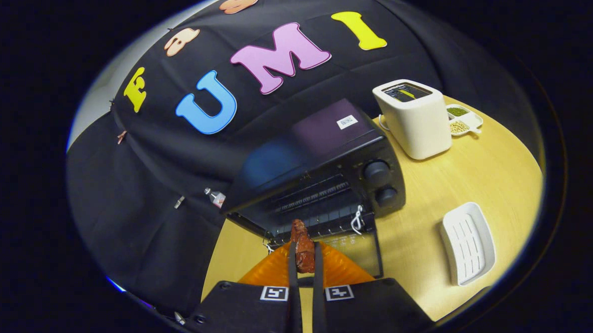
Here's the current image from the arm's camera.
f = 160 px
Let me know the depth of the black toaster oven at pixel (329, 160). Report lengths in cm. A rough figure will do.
19 cm
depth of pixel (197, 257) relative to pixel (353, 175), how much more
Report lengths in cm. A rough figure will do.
43 cm
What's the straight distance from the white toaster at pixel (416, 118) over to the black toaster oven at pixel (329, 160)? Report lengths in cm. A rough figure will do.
21 cm
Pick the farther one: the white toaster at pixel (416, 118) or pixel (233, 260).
pixel (233, 260)
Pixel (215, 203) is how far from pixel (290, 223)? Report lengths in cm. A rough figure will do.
37 cm
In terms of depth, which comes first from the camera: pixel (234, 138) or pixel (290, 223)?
pixel (290, 223)
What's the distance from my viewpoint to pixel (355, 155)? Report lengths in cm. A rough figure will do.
18 cm
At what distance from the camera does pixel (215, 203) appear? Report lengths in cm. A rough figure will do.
58 cm
